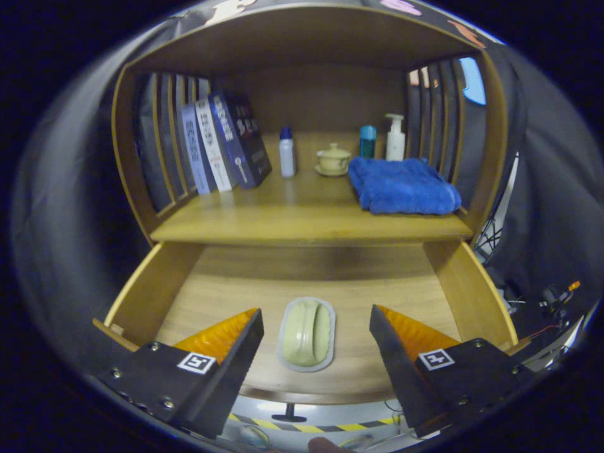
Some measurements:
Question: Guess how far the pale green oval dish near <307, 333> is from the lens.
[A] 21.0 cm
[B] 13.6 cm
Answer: A

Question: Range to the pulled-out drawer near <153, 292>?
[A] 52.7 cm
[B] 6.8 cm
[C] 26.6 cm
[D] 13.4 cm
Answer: C

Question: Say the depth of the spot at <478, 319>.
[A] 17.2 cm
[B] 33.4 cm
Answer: A

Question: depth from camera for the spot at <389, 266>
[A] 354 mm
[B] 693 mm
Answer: A

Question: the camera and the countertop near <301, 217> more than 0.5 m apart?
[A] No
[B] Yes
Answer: A

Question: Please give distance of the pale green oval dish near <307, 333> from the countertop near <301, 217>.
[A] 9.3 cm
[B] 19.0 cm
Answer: B

